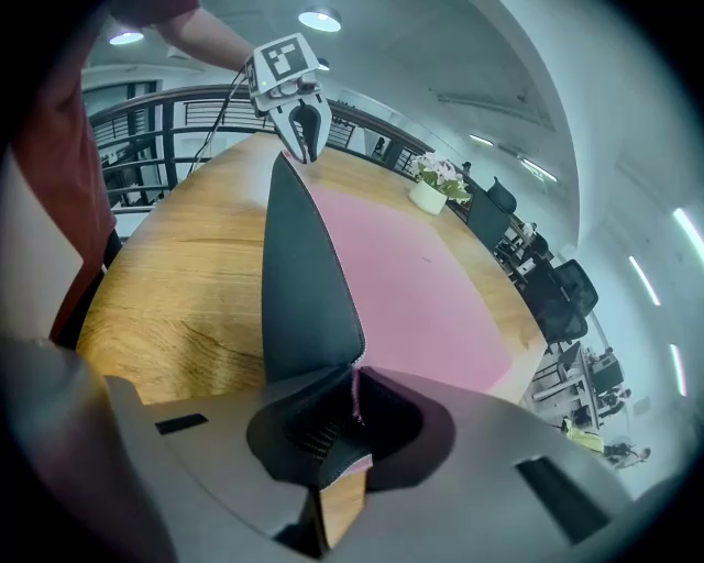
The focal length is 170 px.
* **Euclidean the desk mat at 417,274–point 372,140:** 6.03 meters
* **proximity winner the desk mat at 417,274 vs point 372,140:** the desk mat at 417,274
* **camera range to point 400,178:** 0.75 meters
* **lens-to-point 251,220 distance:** 0.18 meters
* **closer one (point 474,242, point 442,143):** point 474,242
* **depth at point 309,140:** 0.23 meters
